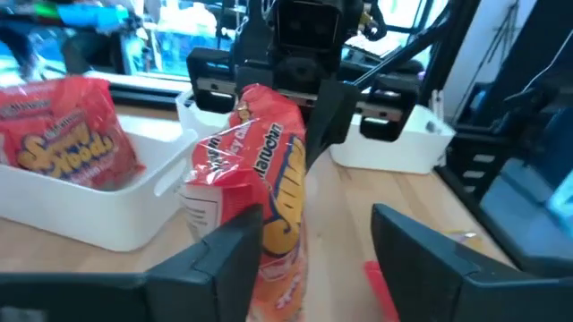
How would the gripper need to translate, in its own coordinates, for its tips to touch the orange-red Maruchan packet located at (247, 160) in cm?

2.8 cm left, 1.4 cm up and 2.1 cm forward

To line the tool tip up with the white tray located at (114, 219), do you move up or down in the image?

Down

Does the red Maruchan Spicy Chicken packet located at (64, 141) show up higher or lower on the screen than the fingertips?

Higher

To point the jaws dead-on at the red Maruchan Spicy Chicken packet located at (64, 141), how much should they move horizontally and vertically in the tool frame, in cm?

23.2 cm left and 2.0 cm down

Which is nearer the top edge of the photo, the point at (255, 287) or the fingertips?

The fingertips

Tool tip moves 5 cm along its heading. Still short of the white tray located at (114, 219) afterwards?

Yes

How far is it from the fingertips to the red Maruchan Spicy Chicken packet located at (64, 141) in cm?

29.2 cm

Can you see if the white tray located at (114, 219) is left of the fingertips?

Yes

